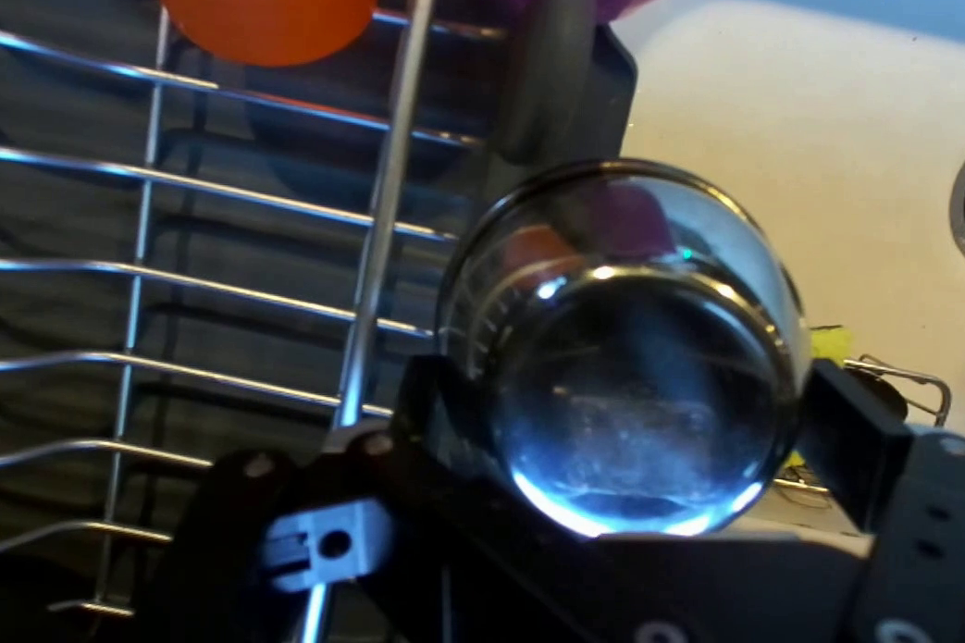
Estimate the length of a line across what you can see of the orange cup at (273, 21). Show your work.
True size ≈ 5.0 cm
Endpoints: (173, 21), (369, 21)
Apparent size = 369 - 173 = 196 px
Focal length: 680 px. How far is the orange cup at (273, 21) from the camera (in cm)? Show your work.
Distance = focal length · true size / apparent size = 680 · 5.0 / 196 = 17.3 cm
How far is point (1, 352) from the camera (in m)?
0.248
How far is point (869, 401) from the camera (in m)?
0.134
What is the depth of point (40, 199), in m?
0.237
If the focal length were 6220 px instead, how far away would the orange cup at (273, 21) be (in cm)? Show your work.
Distance = focal length · true size / apparent size = 6220 · 5.0 / 196 = 158.7 cm
